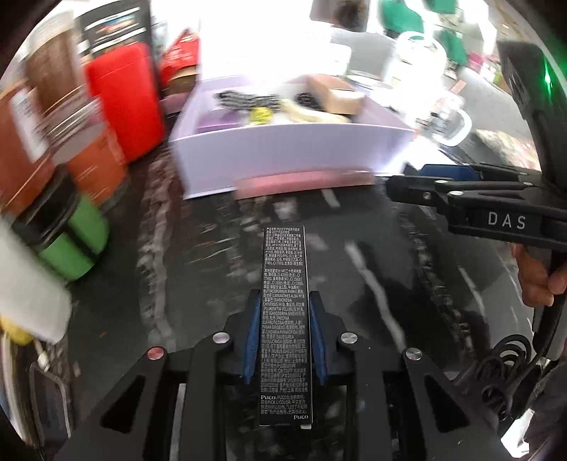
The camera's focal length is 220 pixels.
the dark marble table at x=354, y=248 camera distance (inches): 6.1
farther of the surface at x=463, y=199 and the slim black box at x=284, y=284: slim black box at x=284, y=284
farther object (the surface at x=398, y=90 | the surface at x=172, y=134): surface at x=398, y=90
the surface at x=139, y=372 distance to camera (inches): 2.1
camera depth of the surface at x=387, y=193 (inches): 5.5
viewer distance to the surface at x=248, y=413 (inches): 3.5
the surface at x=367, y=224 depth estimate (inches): 6.7
